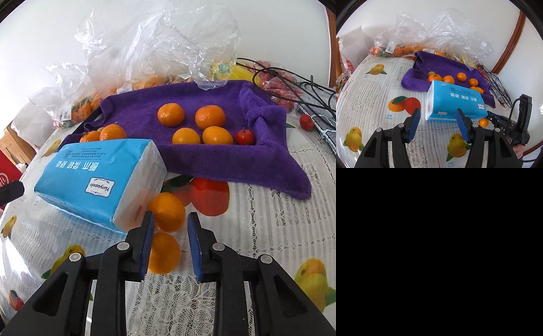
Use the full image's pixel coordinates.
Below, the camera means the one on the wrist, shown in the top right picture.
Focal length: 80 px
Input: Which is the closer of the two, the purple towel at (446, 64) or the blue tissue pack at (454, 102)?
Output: Closer: the blue tissue pack
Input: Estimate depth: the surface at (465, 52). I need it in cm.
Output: Somewhere near 33.5 cm.
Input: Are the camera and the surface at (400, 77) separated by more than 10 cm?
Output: yes
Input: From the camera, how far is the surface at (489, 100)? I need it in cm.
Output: 28.3 cm from the camera.
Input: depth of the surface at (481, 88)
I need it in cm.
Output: Roughly 34.0 cm.
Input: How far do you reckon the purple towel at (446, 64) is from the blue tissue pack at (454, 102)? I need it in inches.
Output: About 10.4 in apart.
